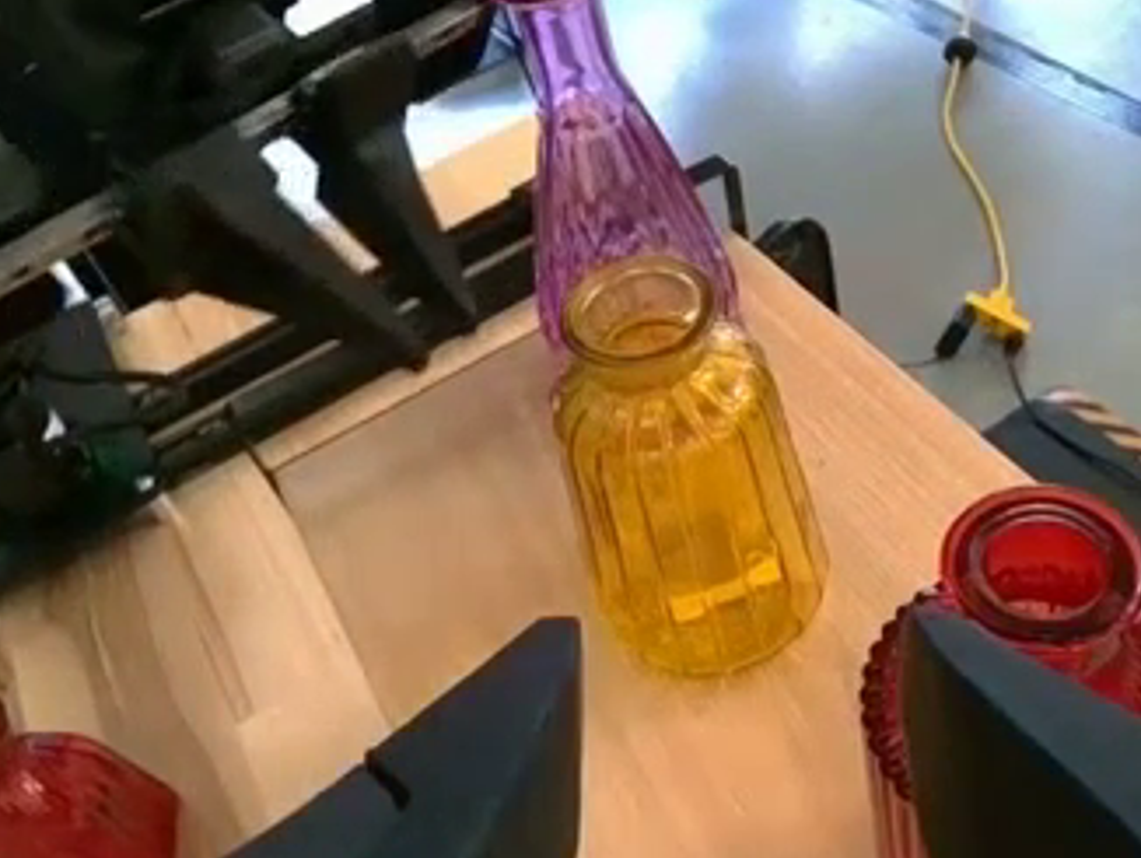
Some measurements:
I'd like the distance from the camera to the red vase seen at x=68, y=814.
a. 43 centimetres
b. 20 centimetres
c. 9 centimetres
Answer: a
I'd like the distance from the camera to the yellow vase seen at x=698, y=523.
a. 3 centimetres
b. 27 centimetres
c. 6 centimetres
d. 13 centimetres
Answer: b
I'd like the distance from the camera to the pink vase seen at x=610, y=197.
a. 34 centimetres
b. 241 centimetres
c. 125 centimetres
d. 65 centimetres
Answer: a
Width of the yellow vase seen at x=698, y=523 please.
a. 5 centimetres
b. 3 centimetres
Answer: a
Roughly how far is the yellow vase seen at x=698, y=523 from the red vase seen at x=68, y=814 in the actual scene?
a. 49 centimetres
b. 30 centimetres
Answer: b
